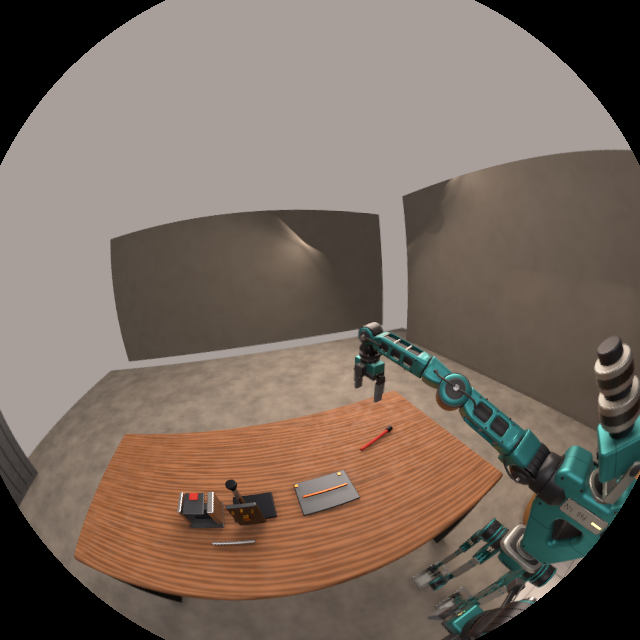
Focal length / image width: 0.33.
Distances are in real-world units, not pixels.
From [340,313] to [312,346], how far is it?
123.1cm

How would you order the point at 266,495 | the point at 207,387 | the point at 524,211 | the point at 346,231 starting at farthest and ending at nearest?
1. the point at 346,231
2. the point at 207,387
3. the point at 524,211
4. the point at 266,495

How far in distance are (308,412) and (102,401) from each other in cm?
353.3

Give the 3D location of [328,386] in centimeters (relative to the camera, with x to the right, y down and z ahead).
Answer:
(11.9, 92.8, 289.0)

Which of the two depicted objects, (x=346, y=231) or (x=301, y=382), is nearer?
(x=301, y=382)

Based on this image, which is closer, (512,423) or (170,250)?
(512,423)

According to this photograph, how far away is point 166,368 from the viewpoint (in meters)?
3.491

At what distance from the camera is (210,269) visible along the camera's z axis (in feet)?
13.338

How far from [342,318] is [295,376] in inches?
95.76

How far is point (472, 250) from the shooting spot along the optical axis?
252.4 cm

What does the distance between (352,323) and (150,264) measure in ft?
16.653

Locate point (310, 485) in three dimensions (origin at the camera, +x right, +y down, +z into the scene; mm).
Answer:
(-37, 645, 661)

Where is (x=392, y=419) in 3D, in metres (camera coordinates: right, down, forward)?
(0.393, 0.539, 1.029)

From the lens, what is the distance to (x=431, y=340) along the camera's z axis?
3685 millimetres

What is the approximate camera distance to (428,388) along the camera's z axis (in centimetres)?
254.5

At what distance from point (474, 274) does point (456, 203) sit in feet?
3.851

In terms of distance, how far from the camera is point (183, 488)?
0.571 metres

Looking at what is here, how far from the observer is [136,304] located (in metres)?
3.600

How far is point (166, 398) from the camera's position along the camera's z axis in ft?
8.156

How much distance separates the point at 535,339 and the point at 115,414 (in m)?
5.790

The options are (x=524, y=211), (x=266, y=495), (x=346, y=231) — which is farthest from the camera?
(x=346, y=231)

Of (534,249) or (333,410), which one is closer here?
(333,410)

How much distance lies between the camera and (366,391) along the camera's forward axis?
2.685 meters
